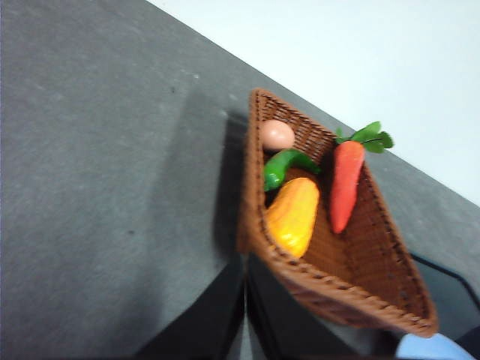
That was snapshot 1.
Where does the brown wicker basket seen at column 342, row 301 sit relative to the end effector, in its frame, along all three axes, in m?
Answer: 0.069 m to the right, 0.098 m down, 0.096 m forward
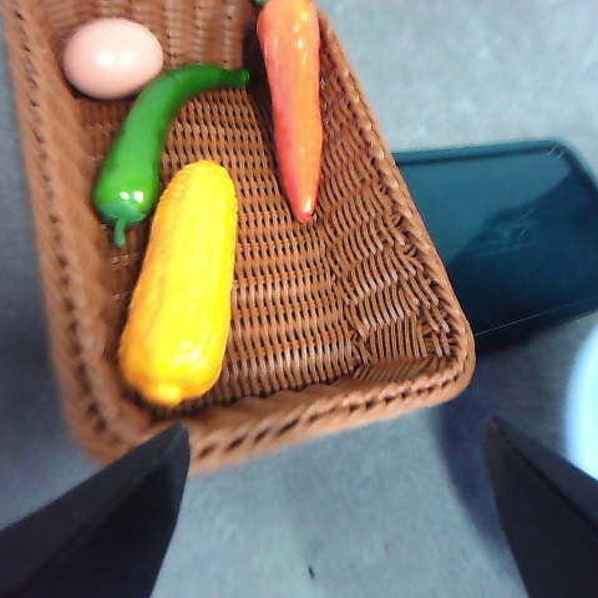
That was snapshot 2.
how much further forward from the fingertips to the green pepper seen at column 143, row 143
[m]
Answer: roughly 0.212 m
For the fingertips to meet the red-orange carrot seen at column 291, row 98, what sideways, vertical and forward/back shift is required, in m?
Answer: 0.031 m to the left, 0.065 m up, 0.269 m forward
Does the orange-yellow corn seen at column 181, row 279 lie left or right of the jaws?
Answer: left
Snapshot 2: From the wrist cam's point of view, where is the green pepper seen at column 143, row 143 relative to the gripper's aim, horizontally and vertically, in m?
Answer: 0.107 m to the left, 0.042 m up
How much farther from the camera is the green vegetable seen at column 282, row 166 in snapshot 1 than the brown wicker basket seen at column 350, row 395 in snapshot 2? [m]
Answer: 0.125 m
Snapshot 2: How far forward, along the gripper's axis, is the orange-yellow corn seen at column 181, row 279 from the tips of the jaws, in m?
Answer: roughly 0.143 m
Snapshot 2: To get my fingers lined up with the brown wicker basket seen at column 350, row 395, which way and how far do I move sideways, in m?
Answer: 0.004 m to the right
